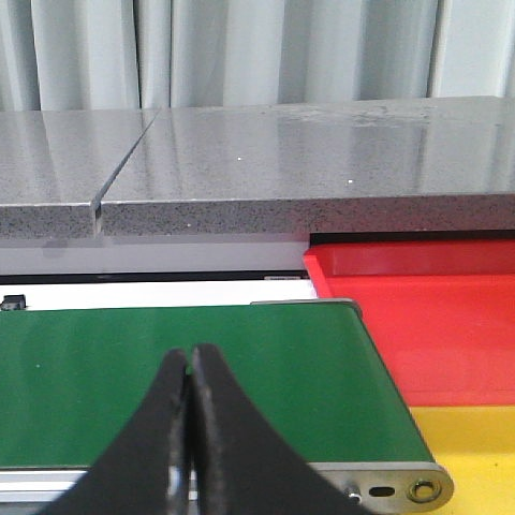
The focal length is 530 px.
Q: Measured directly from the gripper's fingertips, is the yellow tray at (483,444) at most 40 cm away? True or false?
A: True.
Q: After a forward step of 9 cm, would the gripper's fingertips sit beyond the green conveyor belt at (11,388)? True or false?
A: False.
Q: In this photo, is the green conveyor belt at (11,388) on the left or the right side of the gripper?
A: left
